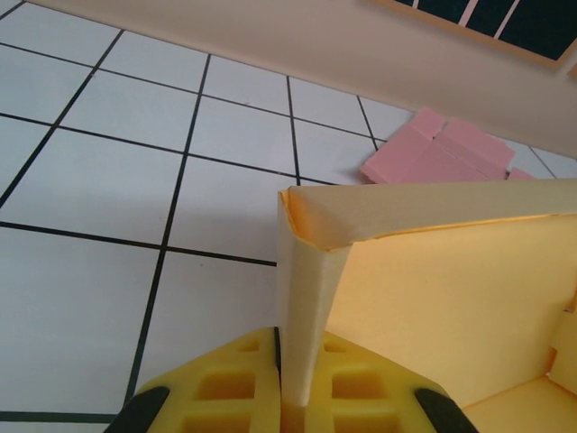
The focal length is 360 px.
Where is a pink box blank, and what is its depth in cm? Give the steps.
Location: (488, 146)
Edge pixels: (447, 122), (511, 160)
Size in pixels = √((511 - 447)² + (160 - 122)²) = 74 px
True size ≈ 9.7 cm
Depth = focal length · true size / size in pixels = 360 · 9.7 / 74 = 47.2 cm
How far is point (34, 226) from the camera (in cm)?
21.3
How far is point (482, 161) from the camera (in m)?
0.462
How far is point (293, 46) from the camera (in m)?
0.470
